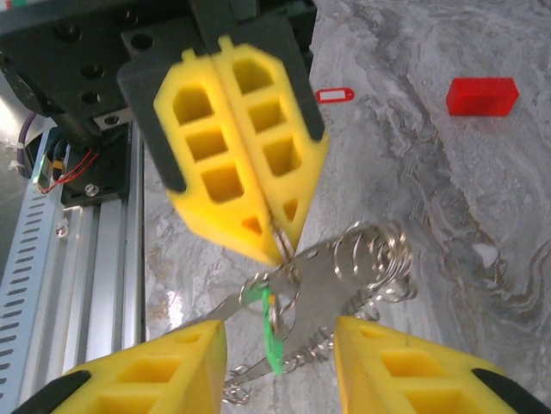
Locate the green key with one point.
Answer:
(272, 338)

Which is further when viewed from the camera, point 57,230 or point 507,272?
point 57,230

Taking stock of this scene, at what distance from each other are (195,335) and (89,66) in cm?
9.1

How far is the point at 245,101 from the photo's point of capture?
0.10m

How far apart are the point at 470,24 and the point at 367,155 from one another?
0.972 ft

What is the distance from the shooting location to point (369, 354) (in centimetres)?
6.9

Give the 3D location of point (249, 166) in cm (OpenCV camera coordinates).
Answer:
(-0.8, -1.2, 9.7)

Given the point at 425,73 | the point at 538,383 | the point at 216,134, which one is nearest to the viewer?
the point at 216,134

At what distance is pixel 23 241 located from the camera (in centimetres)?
33.7

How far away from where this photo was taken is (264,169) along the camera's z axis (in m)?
0.10

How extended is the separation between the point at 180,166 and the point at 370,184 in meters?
0.27

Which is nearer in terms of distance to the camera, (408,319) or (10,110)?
(408,319)

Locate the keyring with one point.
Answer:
(372, 259)

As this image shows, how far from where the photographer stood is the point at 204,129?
94mm

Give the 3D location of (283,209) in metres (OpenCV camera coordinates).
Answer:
(0.002, 0.001, 0.100)

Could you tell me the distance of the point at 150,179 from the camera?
366 millimetres

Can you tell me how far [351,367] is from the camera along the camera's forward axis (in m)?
0.07

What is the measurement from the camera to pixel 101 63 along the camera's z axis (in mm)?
107
